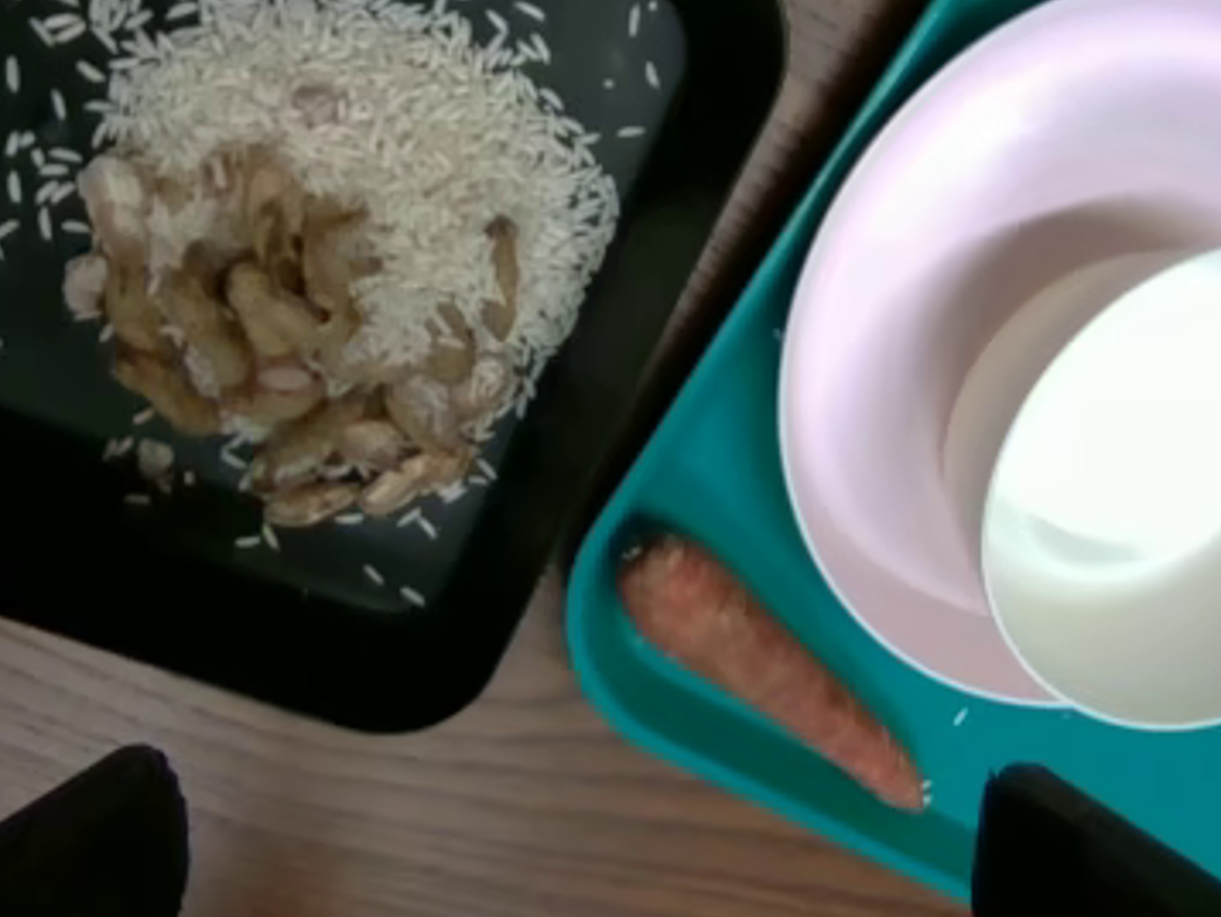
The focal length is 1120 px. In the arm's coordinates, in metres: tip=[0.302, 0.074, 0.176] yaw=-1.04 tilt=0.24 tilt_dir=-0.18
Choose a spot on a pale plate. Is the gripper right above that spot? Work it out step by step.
Pale plate: pixel (1185, 114)
Going straight down, the gripper lands at: (466, 362)
Gap right in the picture ≈ 0.174 m
Gap up in the picture ≈ 0.057 m
Picture right, in the arm's axes = (cos(yaw), sin(yaw)) = (cos(-1.04), sin(-1.04)) = (0.506, -0.862)
Picture up, in the arm's axes = (-sin(yaw), cos(yaw)) = (0.862, 0.506)
Move = gap right · picture right + gap up · picture up = 0.174 · (0.506, -0.862) + 0.057 · (0.862, 0.506) = (0.137, -0.121) m
Target = tip + move = (0.302, 0.074) + (0.137, -0.121) = (0.439, -0.047) m
Distance to move = √(0.137² + (-0.121)²) = 0.183 m
Lined up (within 0.02 m)? 0.183 ≥ 0.02, so no
